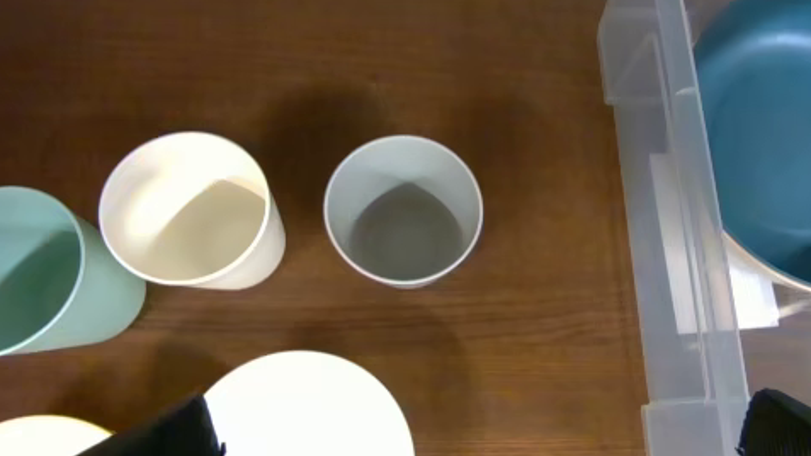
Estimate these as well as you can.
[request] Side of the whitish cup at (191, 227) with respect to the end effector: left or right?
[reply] Left.
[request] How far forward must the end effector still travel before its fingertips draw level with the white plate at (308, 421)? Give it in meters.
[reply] 0.159 meters.
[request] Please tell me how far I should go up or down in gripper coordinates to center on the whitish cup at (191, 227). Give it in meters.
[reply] Down: 0.071 meters.
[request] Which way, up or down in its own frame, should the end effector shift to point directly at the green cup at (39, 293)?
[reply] Down.
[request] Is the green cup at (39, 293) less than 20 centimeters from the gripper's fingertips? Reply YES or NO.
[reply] NO.
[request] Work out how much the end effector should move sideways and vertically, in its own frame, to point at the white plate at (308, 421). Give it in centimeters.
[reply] Left: 10.0 centimeters; down: 16.2 centimeters.
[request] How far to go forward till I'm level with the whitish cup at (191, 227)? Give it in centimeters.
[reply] 22.1 centimeters.
